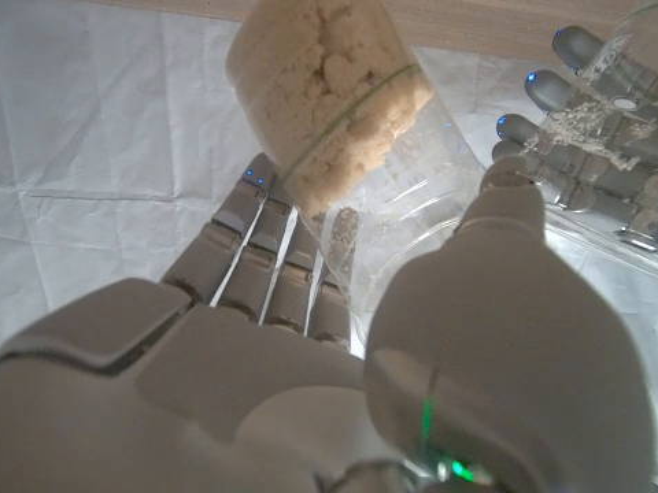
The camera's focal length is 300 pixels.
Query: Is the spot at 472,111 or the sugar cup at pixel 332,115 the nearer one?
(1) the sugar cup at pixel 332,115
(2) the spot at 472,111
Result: 1
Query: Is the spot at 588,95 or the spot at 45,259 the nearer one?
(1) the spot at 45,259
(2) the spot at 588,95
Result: 2
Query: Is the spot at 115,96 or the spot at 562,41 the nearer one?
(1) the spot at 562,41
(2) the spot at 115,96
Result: 1
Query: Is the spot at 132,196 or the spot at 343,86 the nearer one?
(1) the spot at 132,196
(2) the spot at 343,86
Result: 2
